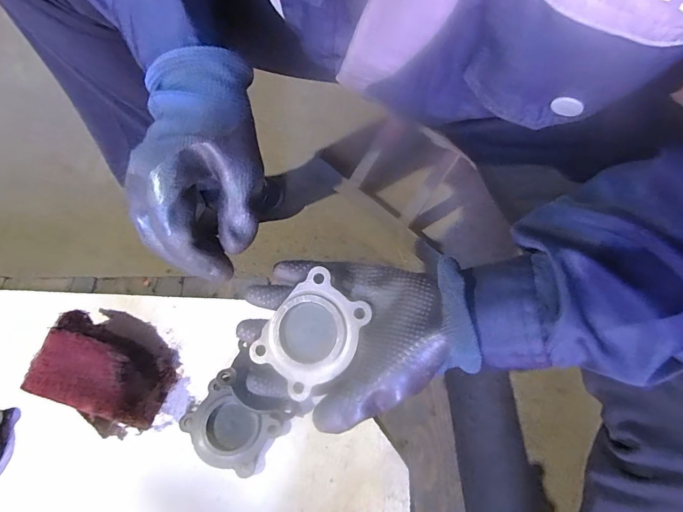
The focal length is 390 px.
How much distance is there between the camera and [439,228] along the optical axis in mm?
646

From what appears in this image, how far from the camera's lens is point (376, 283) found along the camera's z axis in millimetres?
283

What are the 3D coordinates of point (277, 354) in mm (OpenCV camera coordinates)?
(-47, 72, 284)

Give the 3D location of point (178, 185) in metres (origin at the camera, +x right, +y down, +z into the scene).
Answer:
(-0.096, -0.042, 0.229)

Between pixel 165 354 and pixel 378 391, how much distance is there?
0.853ft

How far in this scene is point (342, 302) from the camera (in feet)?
0.919

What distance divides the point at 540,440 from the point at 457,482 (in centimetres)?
20.6

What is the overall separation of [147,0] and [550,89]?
0.764ft

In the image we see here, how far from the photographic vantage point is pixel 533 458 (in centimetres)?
49.4

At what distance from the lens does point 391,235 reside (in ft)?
2.110

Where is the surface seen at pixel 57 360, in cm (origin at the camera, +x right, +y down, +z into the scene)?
(-26.4, 9.7, 36.1)

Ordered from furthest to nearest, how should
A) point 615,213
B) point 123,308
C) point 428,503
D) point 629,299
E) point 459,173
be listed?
1. point 459,173
2. point 123,308
3. point 428,503
4. point 615,213
5. point 629,299

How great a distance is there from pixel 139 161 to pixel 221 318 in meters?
0.227

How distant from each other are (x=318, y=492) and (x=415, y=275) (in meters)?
0.233

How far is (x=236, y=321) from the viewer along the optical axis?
0.422 m

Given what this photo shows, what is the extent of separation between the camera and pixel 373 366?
253 mm

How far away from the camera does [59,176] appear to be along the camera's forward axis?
666 millimetres

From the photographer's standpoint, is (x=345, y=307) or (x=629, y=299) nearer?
(x=629, y=299)

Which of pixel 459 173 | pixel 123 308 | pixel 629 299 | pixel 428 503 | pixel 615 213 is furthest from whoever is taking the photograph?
pixel 459 173

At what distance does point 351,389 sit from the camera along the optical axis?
0.830ft

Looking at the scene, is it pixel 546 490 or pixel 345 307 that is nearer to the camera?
pixel 345 307

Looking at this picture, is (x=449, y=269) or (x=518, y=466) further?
(x=518, y=466)

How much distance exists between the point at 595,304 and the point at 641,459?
5.02 inches
